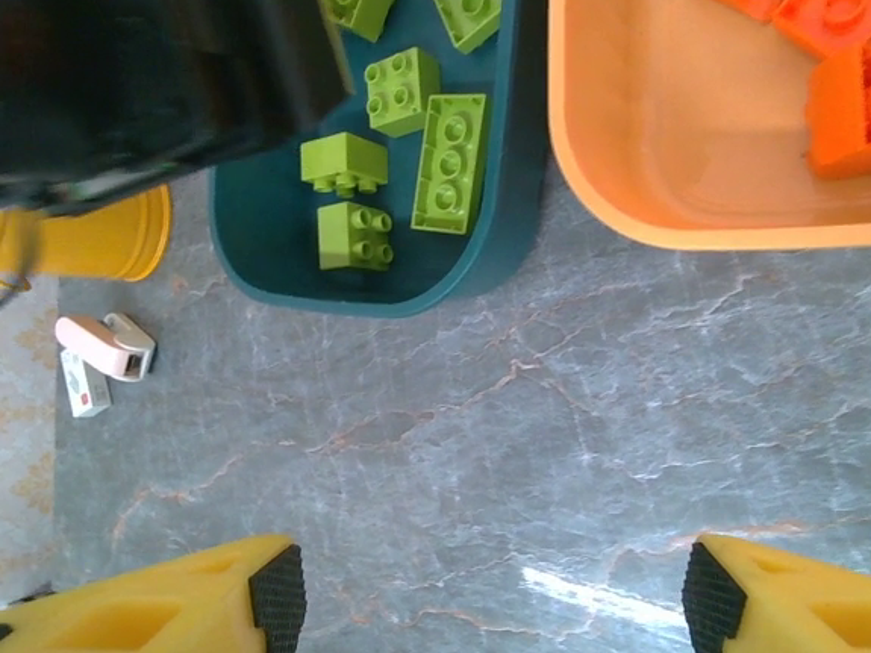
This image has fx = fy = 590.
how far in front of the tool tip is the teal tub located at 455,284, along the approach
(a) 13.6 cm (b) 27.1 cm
a

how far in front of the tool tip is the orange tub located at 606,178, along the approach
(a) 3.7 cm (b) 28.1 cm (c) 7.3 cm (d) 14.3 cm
d

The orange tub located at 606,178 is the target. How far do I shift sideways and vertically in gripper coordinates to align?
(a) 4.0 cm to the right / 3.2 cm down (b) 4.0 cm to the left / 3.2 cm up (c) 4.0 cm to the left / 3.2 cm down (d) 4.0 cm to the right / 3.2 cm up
d

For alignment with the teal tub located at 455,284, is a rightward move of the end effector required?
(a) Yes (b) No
b

